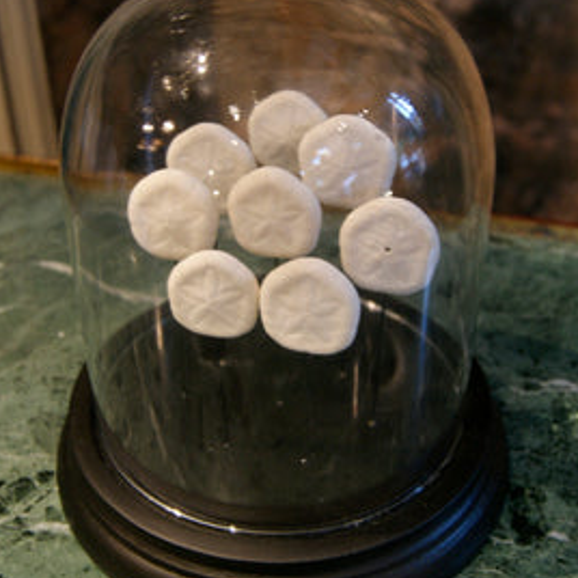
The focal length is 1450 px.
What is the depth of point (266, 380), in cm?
51.0
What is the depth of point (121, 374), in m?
0.520
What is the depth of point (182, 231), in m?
0.489
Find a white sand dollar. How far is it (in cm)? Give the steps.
Position in the image: (389, 246)
Edges: (341, 225), (434, 268)
Apparent size = sqrt((434 - 341)**2 + (268 - 225)**2) = 102 px
Real size ~ 3.4 cm
Depth = focal length * real size / apparent size = 1450 * 3.4 / 102 = 48.3 cm
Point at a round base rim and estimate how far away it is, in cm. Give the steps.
Position in the image: (283, 559)
Edges: (80, 542), (490, 529)
Apparent size = sqrt((490 - 80)**2 + (542 - 529)**2) = 410 px
Real size ~ 12.8 cm
Depth = focal length * real size / apparent size = 1450 * 12.8 / 410 = 45.3 cm
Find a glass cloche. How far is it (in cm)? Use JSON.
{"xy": [279, 290], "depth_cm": 47.0}
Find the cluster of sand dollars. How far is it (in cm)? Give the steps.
Position in the image: (283, 223)
Edges: (128, 212), (438, 238)
Apparent size = sqrt((438 - 128)**2 + (238 - 212)**2) = 311 px
Real size ~ 10.4 cm
Depth = focal length * real size / apparent size = 1450 * 10.4 / 311 = 48.5 cm
